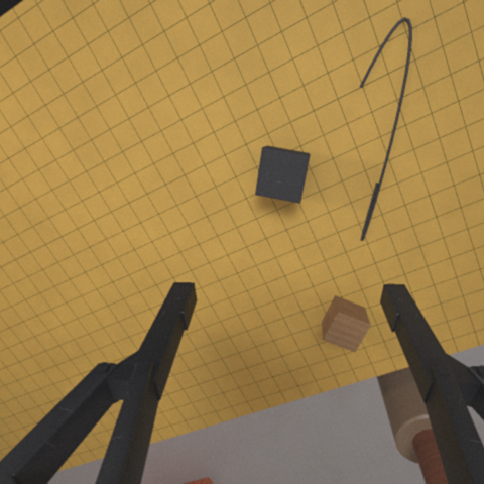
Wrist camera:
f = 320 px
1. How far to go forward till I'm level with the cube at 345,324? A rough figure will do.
14 centimetres
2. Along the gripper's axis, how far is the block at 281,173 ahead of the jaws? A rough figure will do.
17 centimetres
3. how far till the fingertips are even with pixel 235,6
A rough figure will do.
25 centimetres
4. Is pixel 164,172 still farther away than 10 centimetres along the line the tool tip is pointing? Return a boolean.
true
